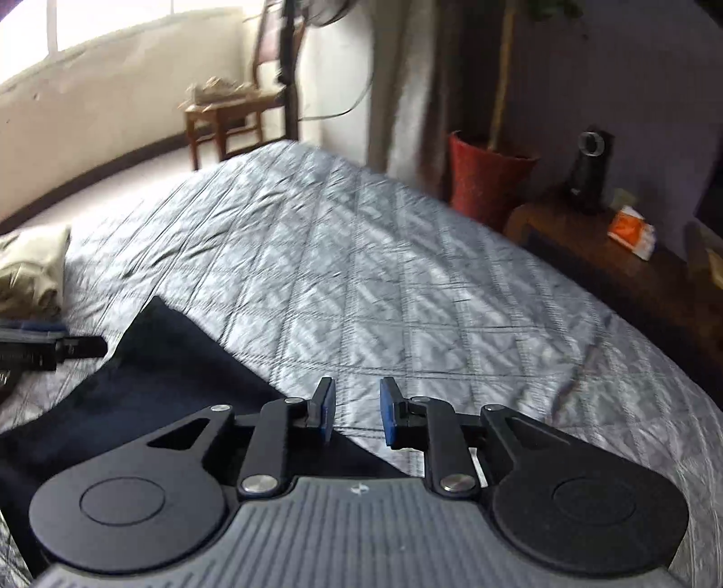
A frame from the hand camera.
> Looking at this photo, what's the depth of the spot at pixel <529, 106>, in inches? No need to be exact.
I'd say 31 in.
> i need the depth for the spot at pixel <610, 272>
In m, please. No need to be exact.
Close to 0.56 m.
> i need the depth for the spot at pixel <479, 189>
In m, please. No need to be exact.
Maybe 0.75 m.
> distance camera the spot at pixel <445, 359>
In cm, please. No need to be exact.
Depth: 23 cm.
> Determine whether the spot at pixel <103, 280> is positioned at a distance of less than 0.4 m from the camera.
yes
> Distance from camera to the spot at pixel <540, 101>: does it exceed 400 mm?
yes
